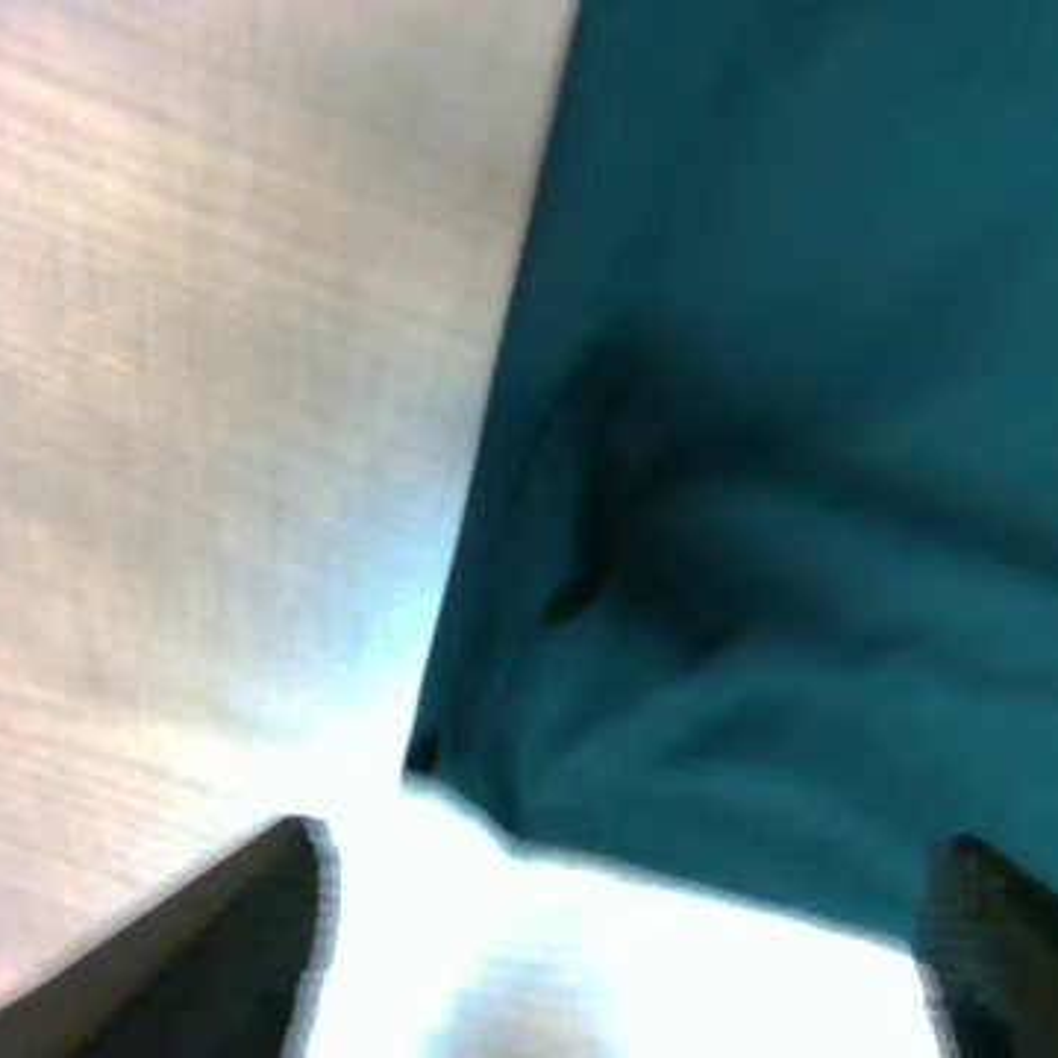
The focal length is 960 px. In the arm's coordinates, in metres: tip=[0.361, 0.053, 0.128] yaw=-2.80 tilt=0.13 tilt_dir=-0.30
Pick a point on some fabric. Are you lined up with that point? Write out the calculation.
Fabric: at (1018, 515)
Going straight down, the gripper lands at: (693, 465)
Error right in the picture ≈ 0.074 m
Error up in the picture ≈ -0.008 m
Picture right, in the arm's axes = (cos(yaw), sin(yaw)) = (cos(-2.80), sin(-2.80)) = (-0.942, -0.335)
Picture up, in the arm's axes = (-sin(yaw), cos(yaw)) = (0.335, -0.942)
Move = error right × picture right + error up × picture up = 0.074 × (-0.942, -0.335) + (-0.008) × (0.335, -0.942) = (-0.072, -0.017) m
New position = tip + move = (0.361, 0.053) + (-0.072, -0.017) = (0.289, 0.036) m
Distance to move = √((-0.072)² + (-0.017)²) = 0.074 m
Lined up (within 0.02 m)? 0.074 ≥ 0.02, so no
